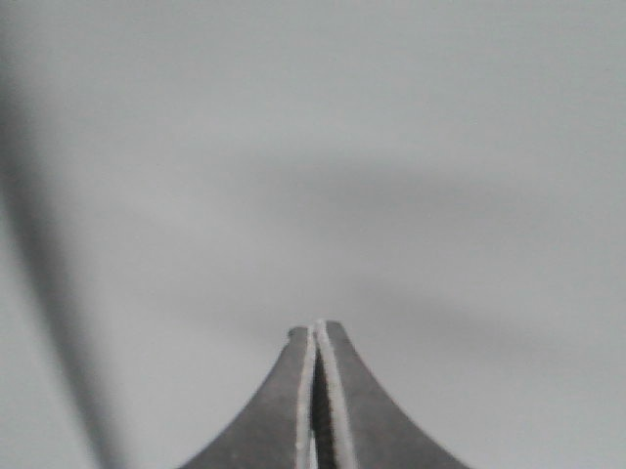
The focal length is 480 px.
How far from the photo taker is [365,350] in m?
0.26

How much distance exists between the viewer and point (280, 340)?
270mm

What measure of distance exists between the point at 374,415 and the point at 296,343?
0.099ft

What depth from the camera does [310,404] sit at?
84 mm

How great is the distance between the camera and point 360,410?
0.08 m

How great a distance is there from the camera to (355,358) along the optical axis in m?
0.09

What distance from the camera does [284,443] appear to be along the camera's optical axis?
67mm

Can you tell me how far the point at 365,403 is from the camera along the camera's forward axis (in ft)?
0.26

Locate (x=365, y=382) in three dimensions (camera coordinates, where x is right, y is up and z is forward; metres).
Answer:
(0.009, -0.028, 0.086)

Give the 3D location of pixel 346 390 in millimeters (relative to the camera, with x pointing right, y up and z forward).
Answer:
(5, -29, 83)

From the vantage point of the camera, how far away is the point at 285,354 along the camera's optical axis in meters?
0.10

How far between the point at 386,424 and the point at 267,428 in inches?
0.70

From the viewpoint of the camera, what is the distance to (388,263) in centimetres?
22.5

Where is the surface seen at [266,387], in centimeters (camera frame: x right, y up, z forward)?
(-0.9, -2.9, 8.4)
